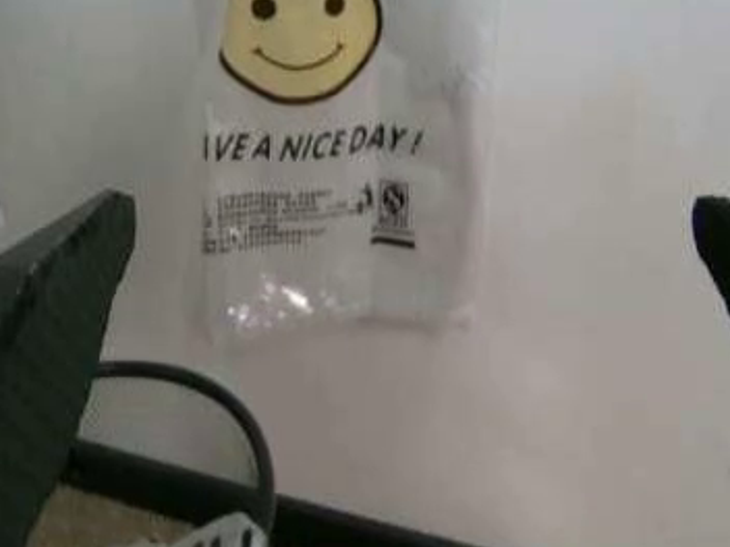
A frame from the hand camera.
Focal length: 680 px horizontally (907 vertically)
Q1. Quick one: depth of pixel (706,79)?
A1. 45.6 cm

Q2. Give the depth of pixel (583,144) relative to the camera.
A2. 49.2 cm

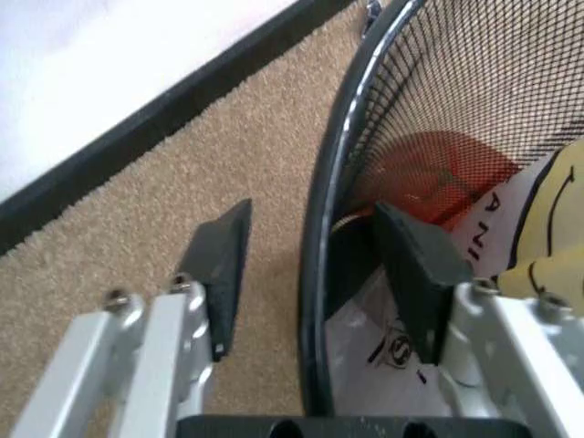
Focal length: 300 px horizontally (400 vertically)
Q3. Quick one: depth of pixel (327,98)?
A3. 39.1 cm

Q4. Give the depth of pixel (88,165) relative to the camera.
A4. 29.8 cm

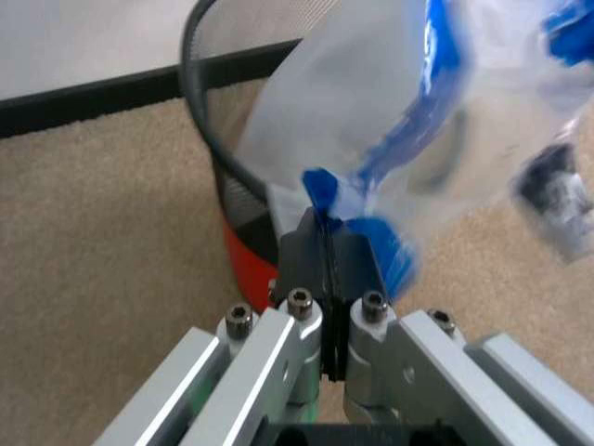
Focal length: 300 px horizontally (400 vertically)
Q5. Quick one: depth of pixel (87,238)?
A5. 42.6 cm

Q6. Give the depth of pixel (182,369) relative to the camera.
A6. 7.0 cm

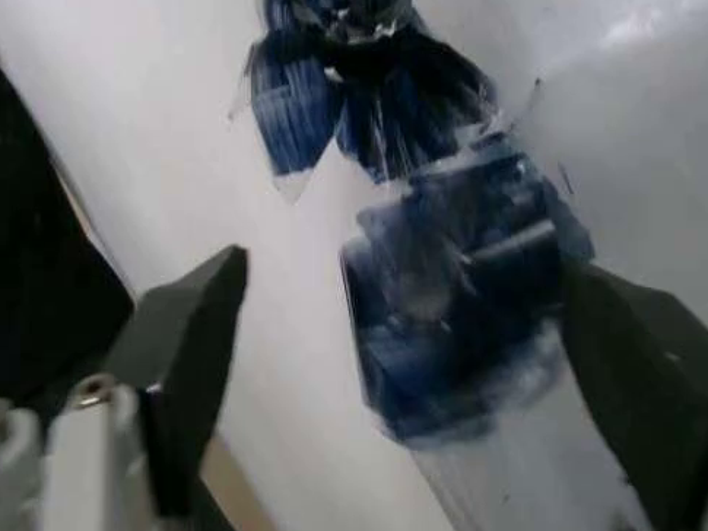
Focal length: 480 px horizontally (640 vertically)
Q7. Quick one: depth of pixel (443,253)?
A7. 11.5 cm

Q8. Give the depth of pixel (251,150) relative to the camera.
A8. 27.1 cm

